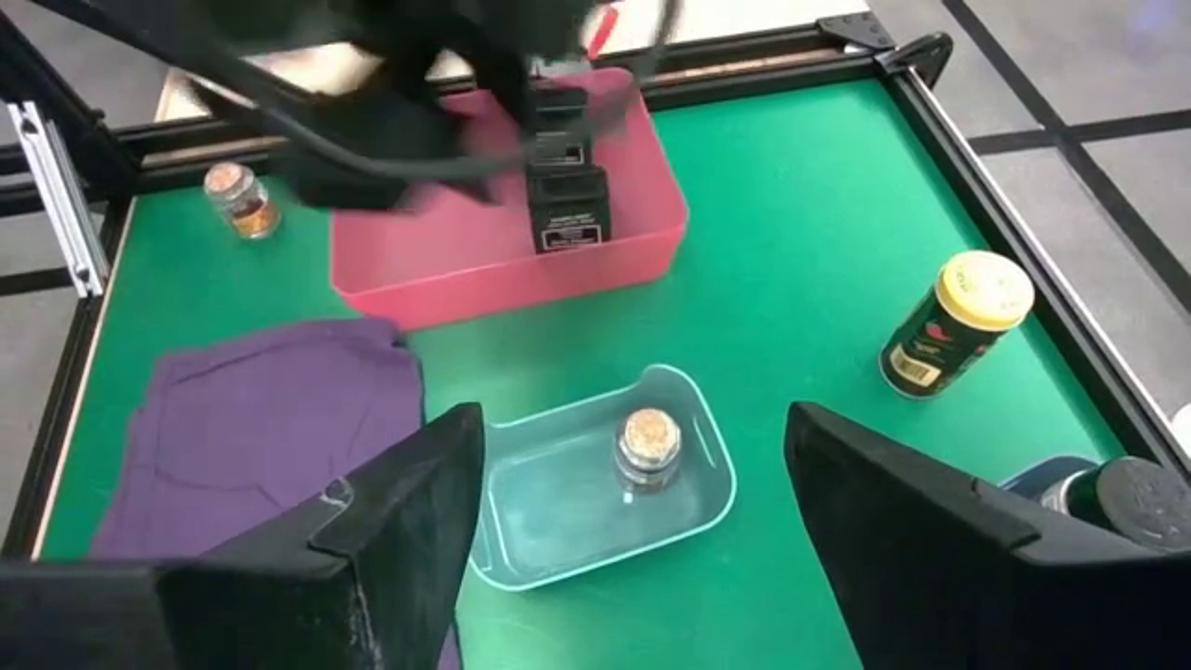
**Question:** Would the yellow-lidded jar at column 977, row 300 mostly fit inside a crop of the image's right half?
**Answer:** yes

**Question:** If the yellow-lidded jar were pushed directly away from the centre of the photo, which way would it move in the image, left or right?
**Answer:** right

